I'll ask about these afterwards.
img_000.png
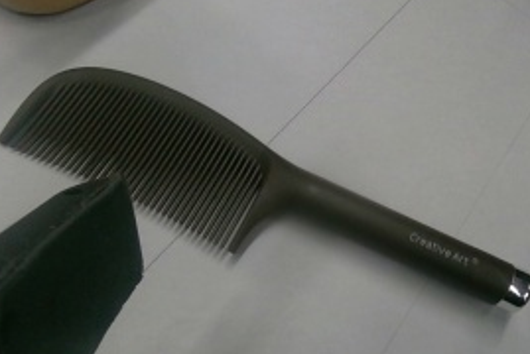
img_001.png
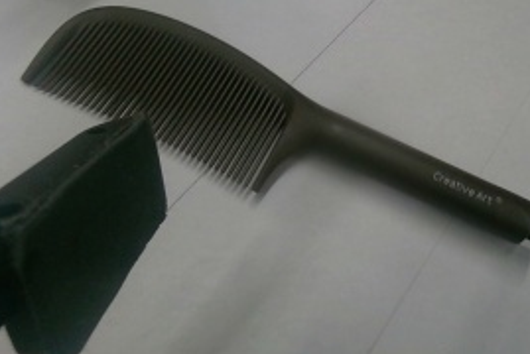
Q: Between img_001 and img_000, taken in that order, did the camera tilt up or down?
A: Up
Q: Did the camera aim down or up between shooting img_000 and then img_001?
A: Down
